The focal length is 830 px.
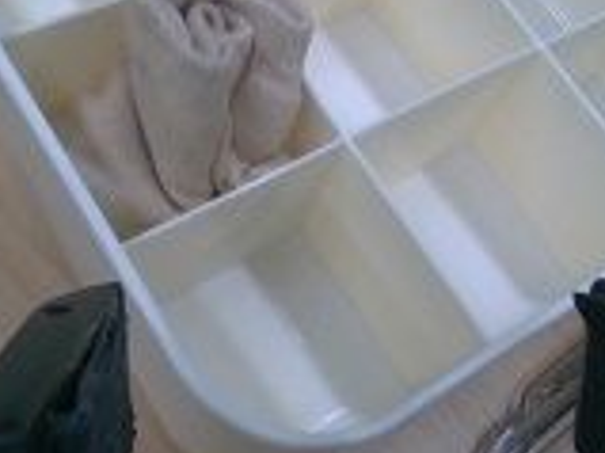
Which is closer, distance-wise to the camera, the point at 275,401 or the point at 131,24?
the point at 131,24

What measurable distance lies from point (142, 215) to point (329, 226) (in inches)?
1.89

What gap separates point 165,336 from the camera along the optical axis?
0.440 feet

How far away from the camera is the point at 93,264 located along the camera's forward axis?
17.0 cm

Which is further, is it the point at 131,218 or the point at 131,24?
the point at 131,218

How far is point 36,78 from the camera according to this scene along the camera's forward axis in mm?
202

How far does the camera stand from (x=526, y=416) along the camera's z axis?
0.735 feet

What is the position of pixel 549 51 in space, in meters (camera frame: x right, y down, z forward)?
(0.063, -0.045, 0.217)

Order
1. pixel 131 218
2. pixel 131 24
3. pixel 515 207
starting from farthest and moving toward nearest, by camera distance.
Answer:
1. pixel 515 207
2. pixel 131 218
3. pixel 131 24

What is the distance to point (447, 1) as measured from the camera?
241mm

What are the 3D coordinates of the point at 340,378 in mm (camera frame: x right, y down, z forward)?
(10, 40, 217)

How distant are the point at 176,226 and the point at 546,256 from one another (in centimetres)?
11.8

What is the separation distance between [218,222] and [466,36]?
97 millimetres

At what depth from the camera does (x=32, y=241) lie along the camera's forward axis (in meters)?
0.218

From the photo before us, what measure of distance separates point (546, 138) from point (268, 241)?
0.265 ft

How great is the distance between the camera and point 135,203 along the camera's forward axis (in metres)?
0.206

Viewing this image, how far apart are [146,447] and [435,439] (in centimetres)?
7.6

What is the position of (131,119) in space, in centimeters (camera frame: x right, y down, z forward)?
(-4.2, -2.6, 20.6)

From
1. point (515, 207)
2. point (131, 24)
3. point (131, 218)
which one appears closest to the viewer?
point (131, 24)

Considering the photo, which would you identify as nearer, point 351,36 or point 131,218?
point 131,218

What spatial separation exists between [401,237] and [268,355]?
0.051 meters

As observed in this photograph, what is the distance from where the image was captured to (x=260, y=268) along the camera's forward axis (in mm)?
226

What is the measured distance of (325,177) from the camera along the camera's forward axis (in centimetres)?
20.5
